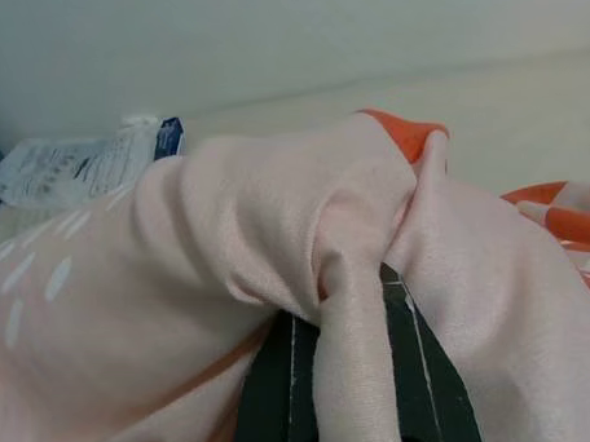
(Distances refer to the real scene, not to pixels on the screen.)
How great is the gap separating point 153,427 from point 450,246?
0.246 ft

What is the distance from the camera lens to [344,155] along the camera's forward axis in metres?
0.11

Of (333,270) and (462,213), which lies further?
(462,213)

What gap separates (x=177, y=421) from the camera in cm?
11.0

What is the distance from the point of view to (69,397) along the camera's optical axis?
12.6 centimetres

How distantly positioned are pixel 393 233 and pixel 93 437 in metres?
0.09

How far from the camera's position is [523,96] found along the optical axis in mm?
877

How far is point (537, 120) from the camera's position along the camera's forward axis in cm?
83.6

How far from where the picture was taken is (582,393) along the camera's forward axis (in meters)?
0.09

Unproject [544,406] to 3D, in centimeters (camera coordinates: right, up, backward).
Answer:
(4.2, -3.2, -8.8)

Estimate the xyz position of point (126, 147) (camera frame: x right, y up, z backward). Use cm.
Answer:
(-29.3, 12.7, -90.9)

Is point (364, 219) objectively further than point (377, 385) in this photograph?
Yes

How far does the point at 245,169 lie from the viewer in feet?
0.35

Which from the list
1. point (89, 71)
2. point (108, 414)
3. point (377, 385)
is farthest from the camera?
point (89, 71)

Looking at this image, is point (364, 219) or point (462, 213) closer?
point (364, 219)

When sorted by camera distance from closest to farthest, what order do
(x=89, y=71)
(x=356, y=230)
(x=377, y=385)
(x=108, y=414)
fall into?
(x=377, y=385)
(x=356, y=230)
(x=108, y=414)
(x=89, y=71)

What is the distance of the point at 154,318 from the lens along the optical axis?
0.11 meters

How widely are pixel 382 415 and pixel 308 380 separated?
1.3cm

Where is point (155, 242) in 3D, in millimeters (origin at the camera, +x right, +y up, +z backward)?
(-28, -4, -106)

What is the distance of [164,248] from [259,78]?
856 millimetres

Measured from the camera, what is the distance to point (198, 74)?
89.8 cm

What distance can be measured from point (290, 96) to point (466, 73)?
322 millimetres

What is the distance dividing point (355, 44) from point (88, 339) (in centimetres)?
86.0
